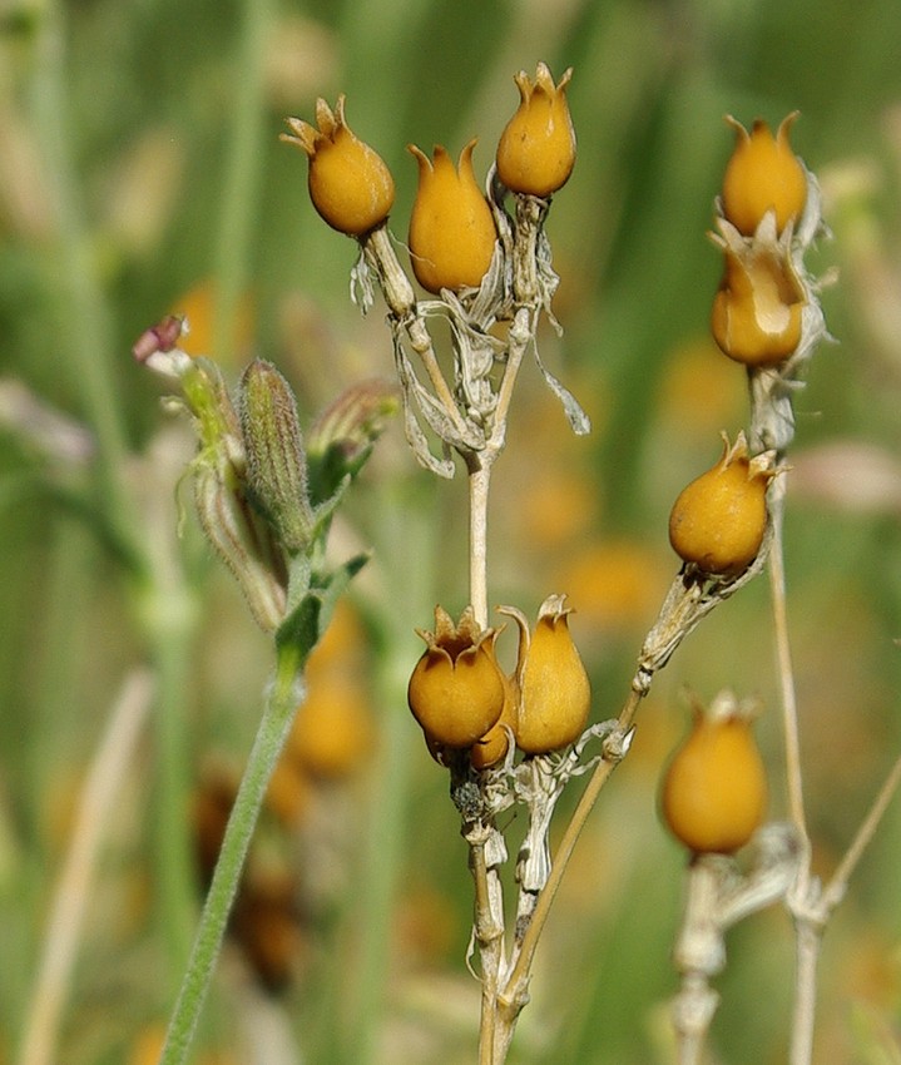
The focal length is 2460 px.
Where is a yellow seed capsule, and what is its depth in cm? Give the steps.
Pixel: (716, 781)
Opposite edges: (706, 852), (727, 692)
Apparent size = sqrt((727 - 706)^2 + (852 - 692)^2) = 161 px
Physical size ≈ 1.1 cm
Distance = focal length * physical size / apparent size = 2460 * 1.1 / 161 = 16.8 cm
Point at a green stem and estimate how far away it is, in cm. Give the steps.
Pixel: (236, 852)
Opposite edges: (172, 1063), (296, 649)
Apparent size = sqrt((296 - 172)^2 + (1063 - 649)^2) = 432 px
Physical size ≈ 2.8 cm
Distance = focal length * physical size / apparent size = 2460 * 2.8 / 432 = 15.9 cm
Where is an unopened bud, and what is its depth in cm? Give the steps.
Pixel: (276, 455)
Opposite edges: (256, 360), (296, 553)
Apparent size = sqrt((296 - 256)^2 + (553 - 360)^2) = 197 px
Physical size ≈ 1.3 cm
Distance = focal length * physical size / apparent size = 2460 * 1.3 / 197 = 16.2 cm
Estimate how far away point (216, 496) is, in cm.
17.3
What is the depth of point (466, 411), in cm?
16.5
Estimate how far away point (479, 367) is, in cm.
16.5
